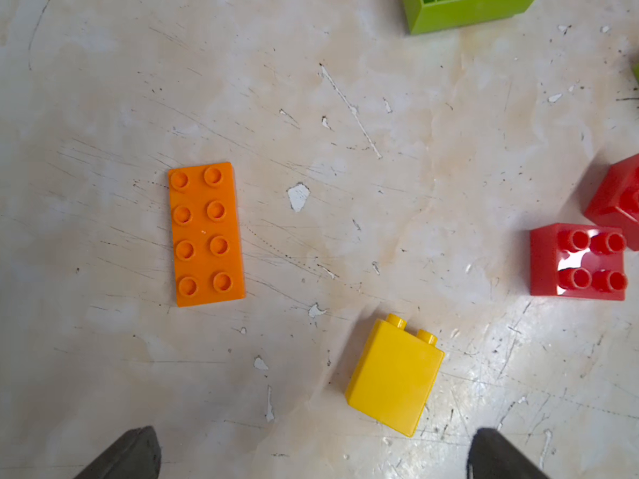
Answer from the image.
Q1. what length is the orange brick at [207, 233]
A1. Looks like 0.06 m.

Q2. depth from camera for the yellow brick at [394, 378]
A2. Somewhere near 0.16 m.

Q3. Set the gripper width for the orange brick at [207, 233]: how wide is it?
A3. Close to 0.03 m.

Q4. Looking at the picture, what's the actual width of the yellow brick at [394, 378]?
A4. Best guess: 0.03 m.

